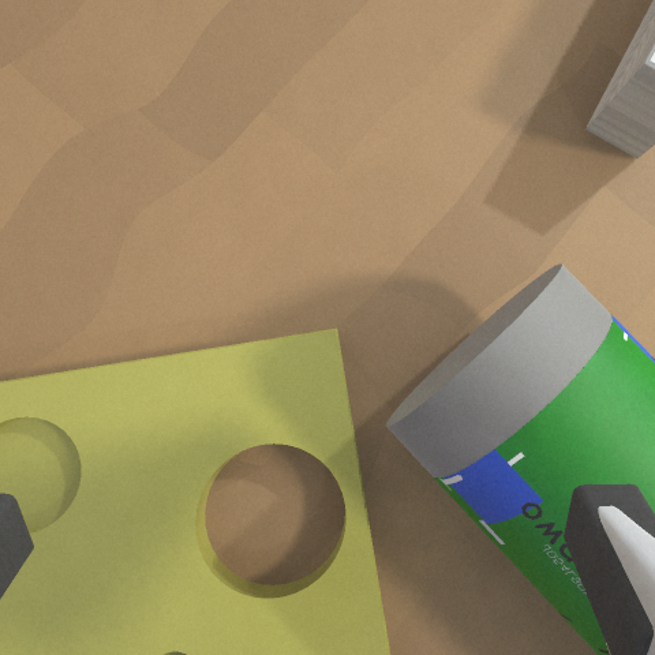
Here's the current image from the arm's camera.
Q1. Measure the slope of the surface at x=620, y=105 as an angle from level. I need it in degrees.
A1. 90

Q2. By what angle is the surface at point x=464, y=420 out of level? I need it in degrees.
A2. 38

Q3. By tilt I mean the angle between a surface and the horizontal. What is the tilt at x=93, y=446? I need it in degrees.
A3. 0

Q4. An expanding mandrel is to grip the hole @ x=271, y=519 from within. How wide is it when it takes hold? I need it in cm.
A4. 4

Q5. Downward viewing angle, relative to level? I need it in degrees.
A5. 82

